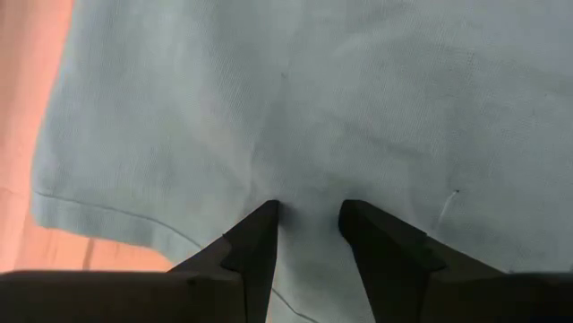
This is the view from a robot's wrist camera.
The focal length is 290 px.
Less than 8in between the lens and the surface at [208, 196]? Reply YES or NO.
YES

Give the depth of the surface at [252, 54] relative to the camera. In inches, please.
4.0in

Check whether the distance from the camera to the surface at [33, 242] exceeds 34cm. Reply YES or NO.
NO

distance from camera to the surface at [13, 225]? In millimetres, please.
139mm

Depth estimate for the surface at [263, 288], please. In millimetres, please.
78mm

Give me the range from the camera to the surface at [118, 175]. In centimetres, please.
12.0cm

